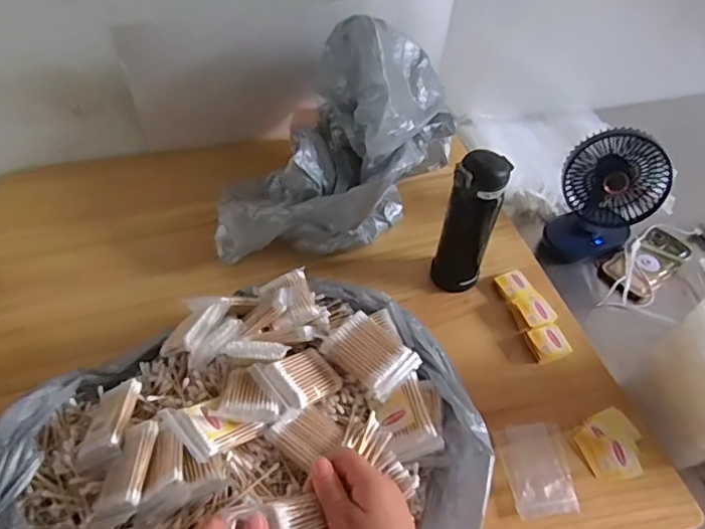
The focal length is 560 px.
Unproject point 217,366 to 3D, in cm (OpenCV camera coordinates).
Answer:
(-14.5, 11.0, 60.5)

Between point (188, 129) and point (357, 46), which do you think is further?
point (188, 129)

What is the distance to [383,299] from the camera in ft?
2.154

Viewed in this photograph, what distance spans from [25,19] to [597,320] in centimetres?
96.1

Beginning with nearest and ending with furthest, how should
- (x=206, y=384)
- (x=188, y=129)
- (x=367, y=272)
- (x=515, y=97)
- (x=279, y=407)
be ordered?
1. (x=279, y=407)
2. (x=206, y=384)
3. (x=367, y=272)
4. (x=188, y=129)
5. (x=515, y=97)

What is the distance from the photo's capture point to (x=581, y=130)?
1.153m

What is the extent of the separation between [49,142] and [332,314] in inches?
23.18

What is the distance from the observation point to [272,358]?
54.6 centimetres

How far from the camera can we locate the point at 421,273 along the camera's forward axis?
817 mm

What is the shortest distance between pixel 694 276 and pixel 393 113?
58.3 centimetres

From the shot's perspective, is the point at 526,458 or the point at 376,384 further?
the point at 526,458

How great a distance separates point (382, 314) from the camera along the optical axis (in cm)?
64.5

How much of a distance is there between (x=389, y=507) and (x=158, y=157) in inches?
29.99

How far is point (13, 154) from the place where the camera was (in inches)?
35.39

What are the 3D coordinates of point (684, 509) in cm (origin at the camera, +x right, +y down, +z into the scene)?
(36.4, 26.9, 61.4)

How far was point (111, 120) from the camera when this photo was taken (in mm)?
933

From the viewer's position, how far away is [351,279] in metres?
0.855

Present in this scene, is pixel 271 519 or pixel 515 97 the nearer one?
pixel 271 519

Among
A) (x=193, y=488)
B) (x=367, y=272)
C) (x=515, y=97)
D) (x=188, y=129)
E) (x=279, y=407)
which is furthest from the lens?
(x=515, y=97)

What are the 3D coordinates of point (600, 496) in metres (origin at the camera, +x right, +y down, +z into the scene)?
(0.275, 0.257, 0.620)

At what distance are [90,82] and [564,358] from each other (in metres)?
0.818

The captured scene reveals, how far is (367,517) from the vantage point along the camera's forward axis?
0.404m

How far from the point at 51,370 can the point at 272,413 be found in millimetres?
348
